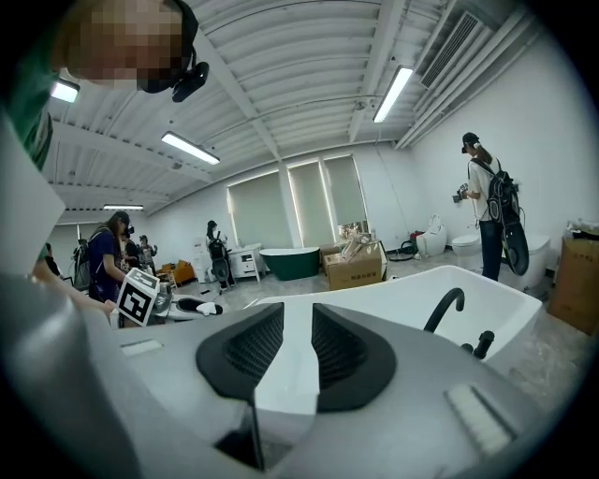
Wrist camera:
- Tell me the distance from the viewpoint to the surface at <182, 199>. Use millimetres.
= 3763
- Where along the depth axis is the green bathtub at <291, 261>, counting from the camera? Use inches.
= 109.9
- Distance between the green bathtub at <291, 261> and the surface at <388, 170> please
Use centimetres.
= 320.4
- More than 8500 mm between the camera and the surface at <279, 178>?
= no
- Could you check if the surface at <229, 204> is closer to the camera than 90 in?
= no
